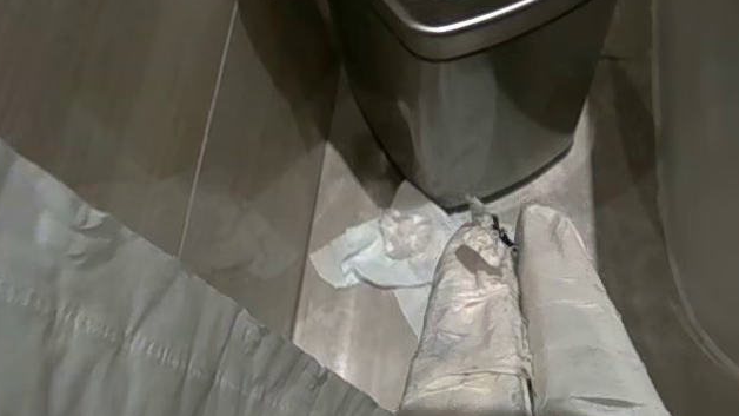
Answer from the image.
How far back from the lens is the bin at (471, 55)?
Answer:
From where the picture was taken, the bin at (471, 55) is about 0.492 metres away.
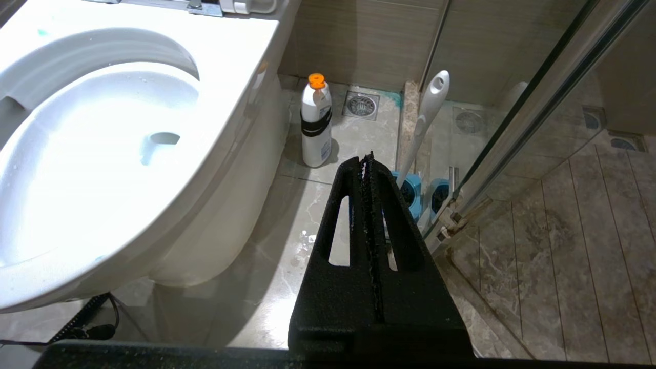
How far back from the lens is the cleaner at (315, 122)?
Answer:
From where the picture was taken, the cleaner at (315, 122) is about 0.706 metres away.
